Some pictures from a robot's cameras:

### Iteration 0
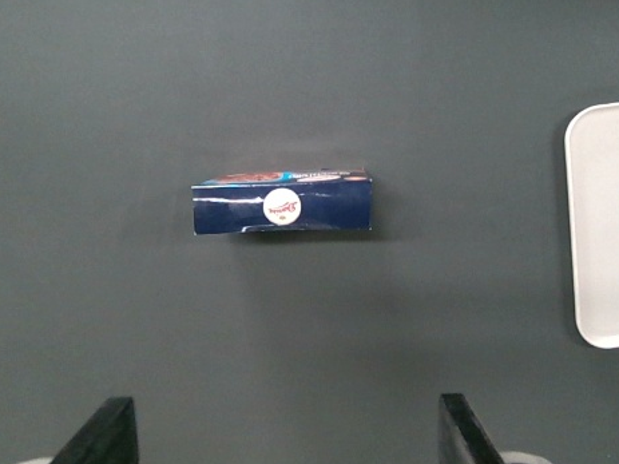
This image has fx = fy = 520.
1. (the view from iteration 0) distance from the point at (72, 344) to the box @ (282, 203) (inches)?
13.3 in
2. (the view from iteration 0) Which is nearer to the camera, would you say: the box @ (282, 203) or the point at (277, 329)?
The box @ (282, 203)

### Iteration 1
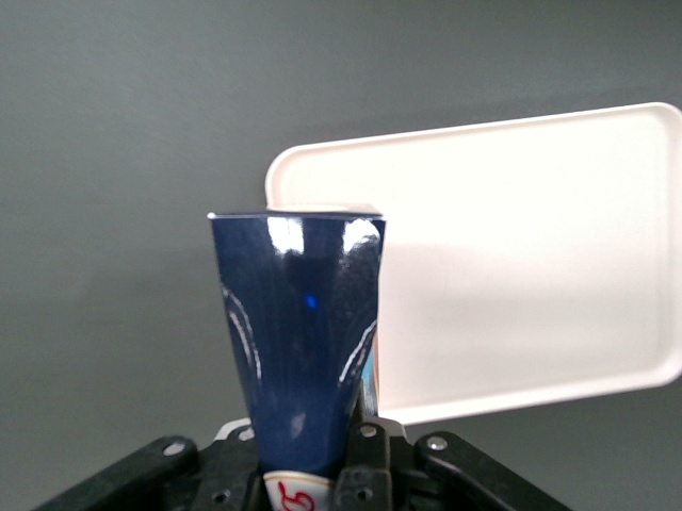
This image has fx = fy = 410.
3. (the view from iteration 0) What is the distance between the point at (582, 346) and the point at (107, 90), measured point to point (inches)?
23.3 in
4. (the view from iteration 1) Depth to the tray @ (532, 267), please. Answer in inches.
15.0 in
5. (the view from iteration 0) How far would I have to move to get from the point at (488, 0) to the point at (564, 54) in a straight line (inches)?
3.8 in
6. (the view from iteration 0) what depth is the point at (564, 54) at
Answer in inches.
20.7 in
